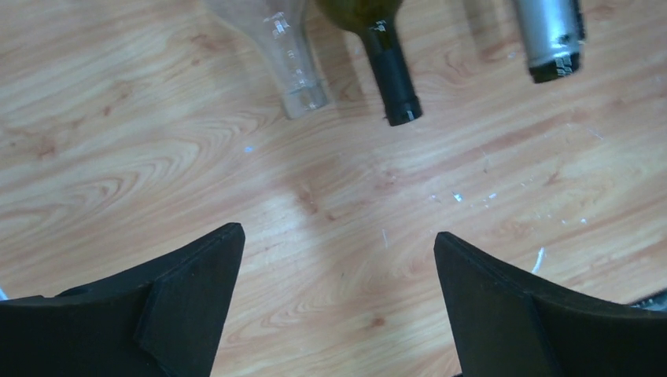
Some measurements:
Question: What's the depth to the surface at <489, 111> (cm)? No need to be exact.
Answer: 37

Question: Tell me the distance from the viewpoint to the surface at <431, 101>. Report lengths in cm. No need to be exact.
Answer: 36

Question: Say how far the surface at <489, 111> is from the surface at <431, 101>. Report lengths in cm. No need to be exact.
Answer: 7

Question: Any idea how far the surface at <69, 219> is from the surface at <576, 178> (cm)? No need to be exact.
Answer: 55

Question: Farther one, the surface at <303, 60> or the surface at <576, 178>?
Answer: surface at <576, 178>

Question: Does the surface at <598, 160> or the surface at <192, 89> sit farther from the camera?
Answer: surface at <598, 160>

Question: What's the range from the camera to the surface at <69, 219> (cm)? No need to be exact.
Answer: 34

